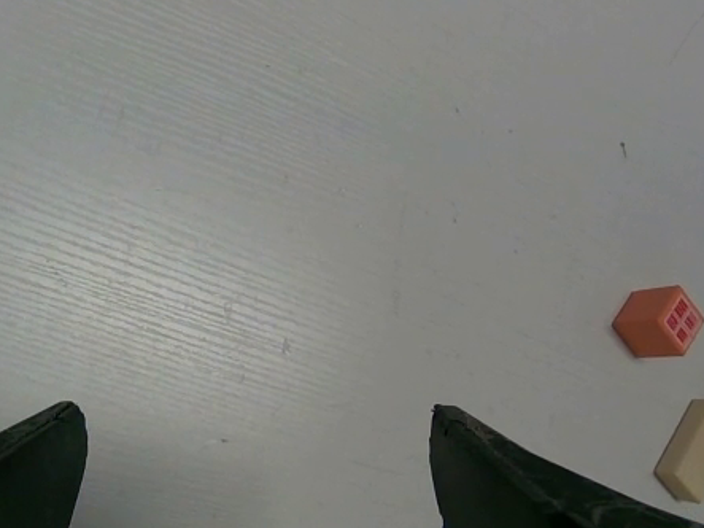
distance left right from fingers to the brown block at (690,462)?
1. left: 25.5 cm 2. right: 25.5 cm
2
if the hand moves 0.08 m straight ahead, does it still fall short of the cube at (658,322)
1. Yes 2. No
1
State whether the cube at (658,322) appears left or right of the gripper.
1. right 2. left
1
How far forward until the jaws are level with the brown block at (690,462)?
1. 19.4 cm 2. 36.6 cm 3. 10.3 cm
3
